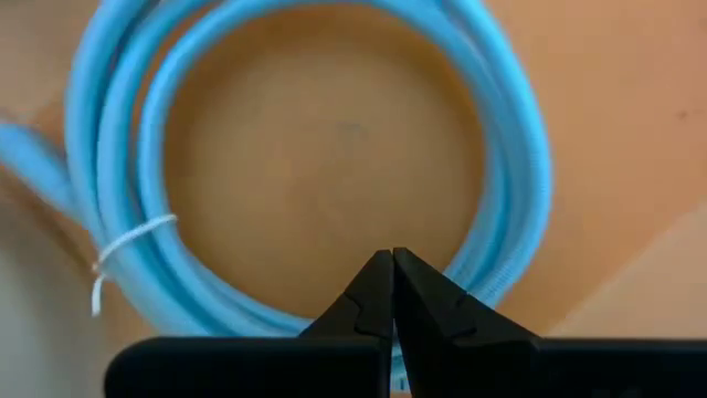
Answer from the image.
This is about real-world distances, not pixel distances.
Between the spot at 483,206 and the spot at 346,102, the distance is 5.5 centimeters.
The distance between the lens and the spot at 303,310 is 11.5 centimeters.
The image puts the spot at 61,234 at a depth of 11.0 centimeters.
